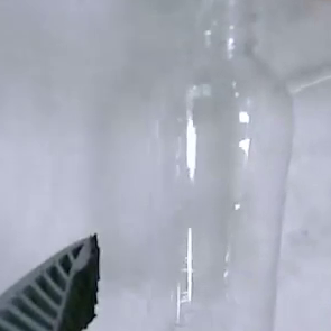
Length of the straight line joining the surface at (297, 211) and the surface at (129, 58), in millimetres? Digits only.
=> 79
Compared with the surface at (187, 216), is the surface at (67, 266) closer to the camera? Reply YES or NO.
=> YES.
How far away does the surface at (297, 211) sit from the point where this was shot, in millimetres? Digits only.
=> 180
